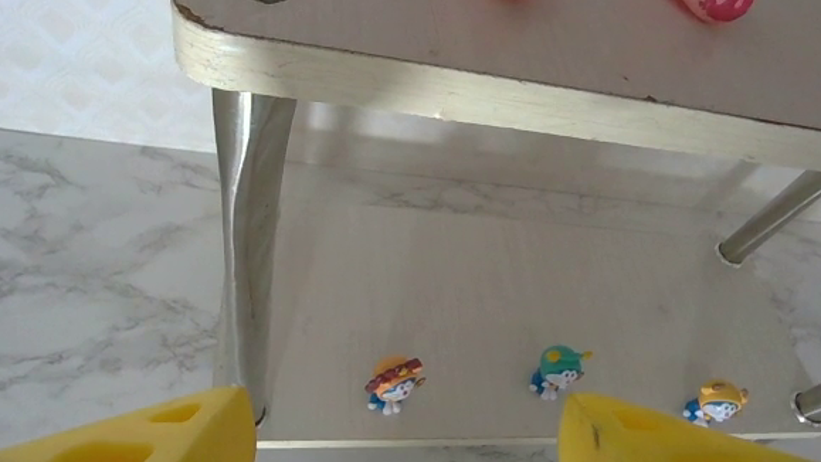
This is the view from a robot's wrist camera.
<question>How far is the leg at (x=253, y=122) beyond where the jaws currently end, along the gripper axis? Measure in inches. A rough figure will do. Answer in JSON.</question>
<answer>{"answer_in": 3}</answer>
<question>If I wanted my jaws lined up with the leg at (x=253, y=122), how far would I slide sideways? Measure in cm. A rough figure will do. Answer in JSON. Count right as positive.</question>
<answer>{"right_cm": -4}</answer>
